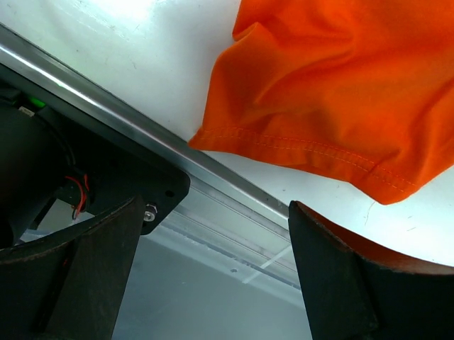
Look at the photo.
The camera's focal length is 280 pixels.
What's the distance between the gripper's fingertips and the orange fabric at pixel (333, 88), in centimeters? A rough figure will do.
Close to 8cm.
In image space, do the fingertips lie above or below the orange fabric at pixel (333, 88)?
In the shot, the fingertips are below the orange fabric at pixel (333, 88).
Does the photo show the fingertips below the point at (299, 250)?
No.
